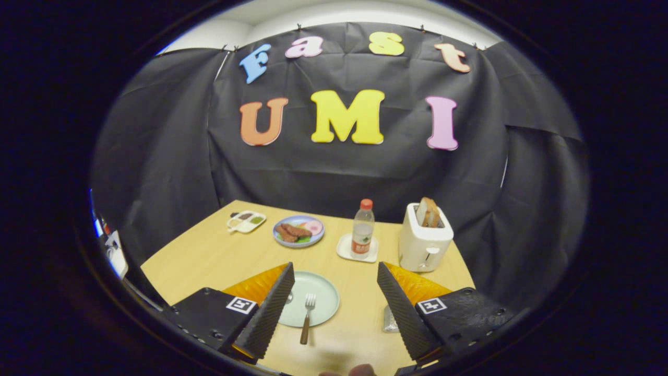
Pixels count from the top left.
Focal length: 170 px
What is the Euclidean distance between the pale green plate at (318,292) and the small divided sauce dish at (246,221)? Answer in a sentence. The 3D distance between the pale green plate at (318,292) and the small divided sauce dish at (246,221) comes to 19.2 in.
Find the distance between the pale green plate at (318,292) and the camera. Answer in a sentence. Seen from the camera, the pale green plate at (318,292) lies at a depth of 13.8 in.
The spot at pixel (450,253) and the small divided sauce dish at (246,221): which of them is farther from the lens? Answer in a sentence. Of the spot at pixel (450,253) and the small divided sauce dish at (246,221), the one farther from the camera is the small divided sauce dish at (246,221).
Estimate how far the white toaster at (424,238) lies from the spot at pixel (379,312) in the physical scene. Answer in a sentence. The direct distance between the spot at pixel (379,312) and the white toaster at (424,238) works out to 9.6 in.
